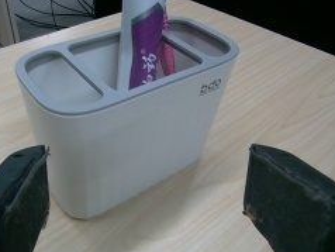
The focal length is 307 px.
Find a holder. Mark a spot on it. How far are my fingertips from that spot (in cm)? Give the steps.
Where the fingertips would meet: at (150, 162), depth ≈ 11.4 cm
Holder: at (124, 127), depth ≈ 18.5 cm
Forward = object depth − fingertip depth = 18.5 − 11.4 = 7.1 cm
Right of the fingertips ≈ -0.9 cm
Down from the fingertips ≈ -1.7 cm
Total distance = √(forward² + right² + down²) = √(7.1² + (-0.9)² + (-1.7)²) = 7.4 cm
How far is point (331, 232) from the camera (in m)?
0.07
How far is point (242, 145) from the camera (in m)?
0.31
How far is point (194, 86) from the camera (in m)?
0.20
